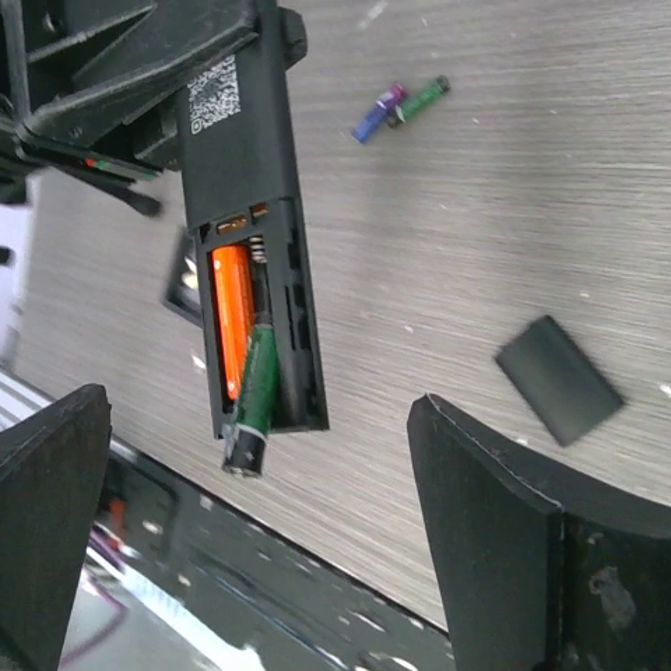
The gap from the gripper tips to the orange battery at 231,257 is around 43 millimeters.
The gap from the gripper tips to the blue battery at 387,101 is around 302 millimeters.
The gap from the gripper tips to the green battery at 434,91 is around 295 millimeters.
